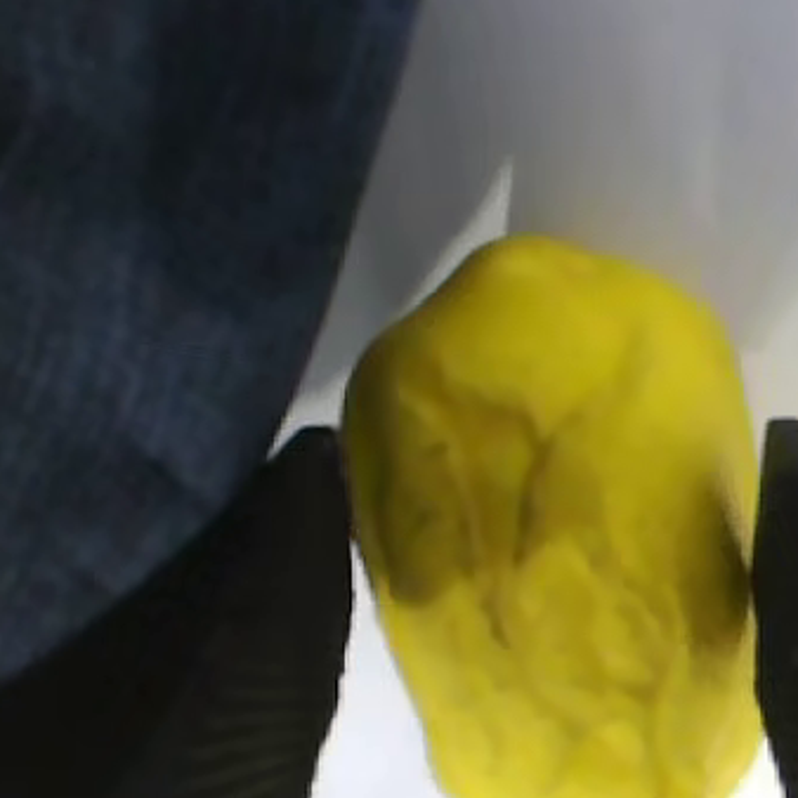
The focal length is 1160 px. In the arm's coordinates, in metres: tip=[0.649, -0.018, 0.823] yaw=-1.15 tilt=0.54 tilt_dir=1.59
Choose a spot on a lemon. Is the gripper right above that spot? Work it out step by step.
Lemon: pixel (551, 541)
Going straight down, the gripper lands at: (544, 503)
Offset right in the image ≈ 0.004 m
Offset up in the image ≈ -0.002 m
Image right, in the arm's axes = (cos(yaw), sin(yaw)) = (cos(-1.15), sin(-1.15)) = (0.408, -0.913)
Image up, in the arm's axes = (-sin(yaw), cos(yaw)) = (0.913, 0.408)
Move = offset right · image right + offset up · image up = 0.004 · (0.408, -0.913) + (-0.002) · (0.913, 0.408) = (0.000, -0.004) m
New position = tip + move = (0.649, -0.018) + (0.000, -0.004) = (0.649, -0.022) m
Distance to move = √(0.000² + (-0.004)²) = 0.004 m
Lined up (within 0.02 m)? 0.004 < 0.02, so yes
